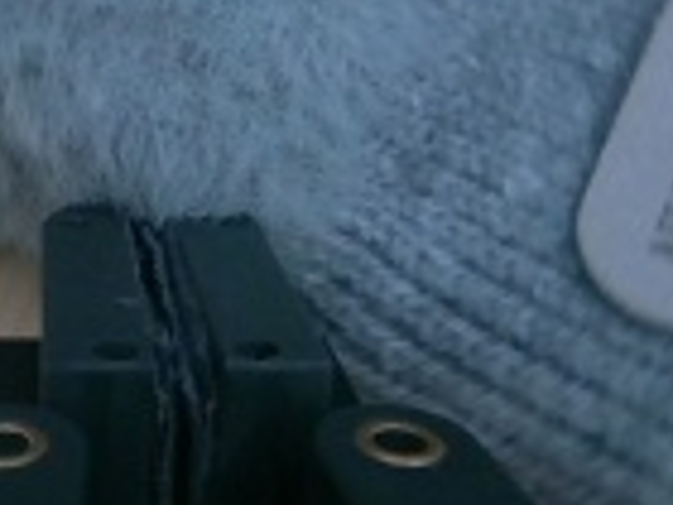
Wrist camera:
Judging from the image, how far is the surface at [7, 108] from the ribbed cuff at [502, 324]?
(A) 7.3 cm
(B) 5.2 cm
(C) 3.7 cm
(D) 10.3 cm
(B)
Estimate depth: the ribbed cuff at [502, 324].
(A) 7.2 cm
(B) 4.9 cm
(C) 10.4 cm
(C)
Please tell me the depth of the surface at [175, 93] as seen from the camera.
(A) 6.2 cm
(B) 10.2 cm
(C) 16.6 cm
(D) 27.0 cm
(B)
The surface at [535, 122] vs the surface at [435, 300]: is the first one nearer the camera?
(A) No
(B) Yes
(A)
